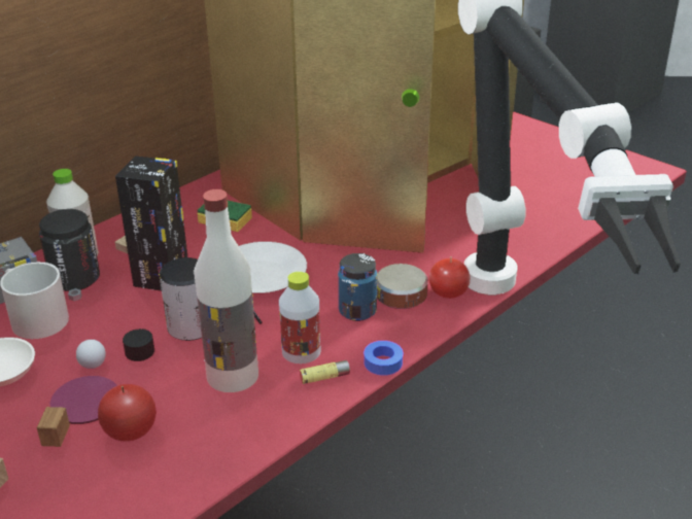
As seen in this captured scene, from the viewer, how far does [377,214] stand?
62.39 inches

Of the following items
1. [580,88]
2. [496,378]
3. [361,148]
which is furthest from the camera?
[496,378]

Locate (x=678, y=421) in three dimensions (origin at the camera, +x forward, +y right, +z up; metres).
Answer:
(2.620, 0.920, -0.450)

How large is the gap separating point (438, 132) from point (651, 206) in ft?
2.694

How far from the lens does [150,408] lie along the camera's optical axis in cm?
121.6

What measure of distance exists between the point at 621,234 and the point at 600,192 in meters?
0.065

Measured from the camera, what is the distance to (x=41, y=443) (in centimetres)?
122.2

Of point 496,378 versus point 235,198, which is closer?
point 235,198

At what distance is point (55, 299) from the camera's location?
140.8 cm

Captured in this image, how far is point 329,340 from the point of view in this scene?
1414 mm

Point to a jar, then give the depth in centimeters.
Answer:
[357, 286], 141.0 centimeters

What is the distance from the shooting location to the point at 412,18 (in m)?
1.387

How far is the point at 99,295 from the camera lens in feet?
4.977

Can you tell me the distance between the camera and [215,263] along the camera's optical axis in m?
1.208

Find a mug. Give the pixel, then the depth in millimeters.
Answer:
[38, 306], 1391 millimeters

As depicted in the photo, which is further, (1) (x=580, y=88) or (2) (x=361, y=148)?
(2) (x=361, y=148)

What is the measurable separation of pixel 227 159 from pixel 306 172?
24.6cm

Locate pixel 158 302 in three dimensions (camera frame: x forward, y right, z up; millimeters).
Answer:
(1499, -306, -70)

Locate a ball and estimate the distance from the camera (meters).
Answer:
[91, 354], 1.334 meters

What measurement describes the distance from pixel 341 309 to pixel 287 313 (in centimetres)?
15.0
